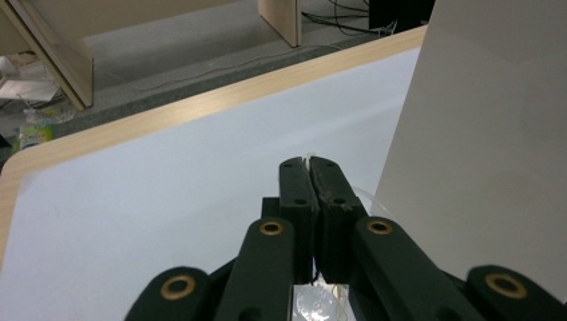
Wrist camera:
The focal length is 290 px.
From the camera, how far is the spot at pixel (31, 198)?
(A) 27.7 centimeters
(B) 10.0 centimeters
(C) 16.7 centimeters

A

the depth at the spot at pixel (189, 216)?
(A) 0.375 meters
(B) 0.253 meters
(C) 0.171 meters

B

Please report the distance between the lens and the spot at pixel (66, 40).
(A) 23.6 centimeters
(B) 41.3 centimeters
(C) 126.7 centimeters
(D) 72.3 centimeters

C

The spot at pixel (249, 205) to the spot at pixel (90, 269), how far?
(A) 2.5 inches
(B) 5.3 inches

B

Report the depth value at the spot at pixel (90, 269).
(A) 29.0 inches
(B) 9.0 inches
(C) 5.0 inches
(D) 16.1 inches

B

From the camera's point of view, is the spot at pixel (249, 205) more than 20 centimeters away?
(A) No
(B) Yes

B

